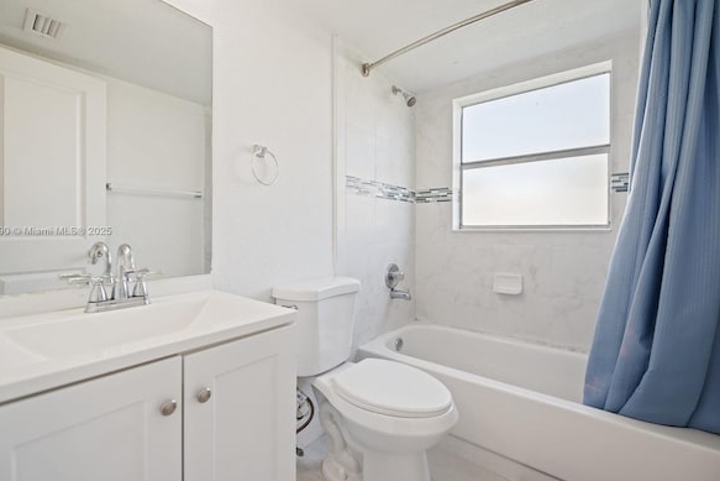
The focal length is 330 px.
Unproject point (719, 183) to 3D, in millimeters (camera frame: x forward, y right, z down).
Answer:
(1071, 1131, -181)

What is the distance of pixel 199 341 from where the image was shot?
72 centimetres

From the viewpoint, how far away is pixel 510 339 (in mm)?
2133

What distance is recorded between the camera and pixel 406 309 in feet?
8.02

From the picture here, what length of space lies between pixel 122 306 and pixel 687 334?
5.78 ft

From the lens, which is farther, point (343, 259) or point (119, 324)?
point (343, 259)

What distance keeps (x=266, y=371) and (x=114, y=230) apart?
2.21ft

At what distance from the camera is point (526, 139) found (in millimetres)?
2231

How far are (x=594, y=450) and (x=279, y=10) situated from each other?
87.9 inches

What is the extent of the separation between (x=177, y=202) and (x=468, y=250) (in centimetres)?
185

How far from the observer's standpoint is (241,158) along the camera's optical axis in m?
1.33

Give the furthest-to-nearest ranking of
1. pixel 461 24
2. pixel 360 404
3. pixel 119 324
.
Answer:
pixel 461 24 > pixel 360 404 > pixel 119 324

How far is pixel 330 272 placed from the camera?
1779 mm

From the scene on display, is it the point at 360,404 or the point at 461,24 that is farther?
the point at 461,24

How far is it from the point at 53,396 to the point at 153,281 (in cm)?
61

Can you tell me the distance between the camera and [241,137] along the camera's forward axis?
133 cm

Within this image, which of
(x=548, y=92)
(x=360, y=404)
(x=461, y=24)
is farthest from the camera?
(x=548, y=92)

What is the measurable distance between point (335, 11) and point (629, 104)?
5.42 feet

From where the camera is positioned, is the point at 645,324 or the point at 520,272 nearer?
the point at 645,324

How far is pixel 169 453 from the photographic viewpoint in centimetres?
68

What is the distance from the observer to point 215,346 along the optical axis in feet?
2.49

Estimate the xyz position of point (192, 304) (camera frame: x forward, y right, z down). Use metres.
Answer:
(1.05, -0.55, 0.21)

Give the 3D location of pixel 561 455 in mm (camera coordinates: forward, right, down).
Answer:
(1334, 784, 841)
